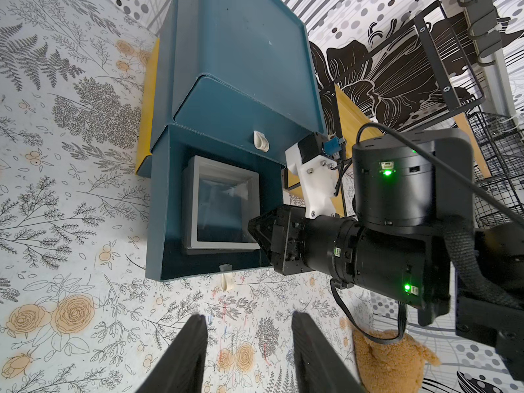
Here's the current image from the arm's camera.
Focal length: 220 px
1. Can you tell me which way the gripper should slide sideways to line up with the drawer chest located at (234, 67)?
left
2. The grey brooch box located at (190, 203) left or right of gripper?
left
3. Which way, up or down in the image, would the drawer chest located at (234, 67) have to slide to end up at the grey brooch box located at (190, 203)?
down
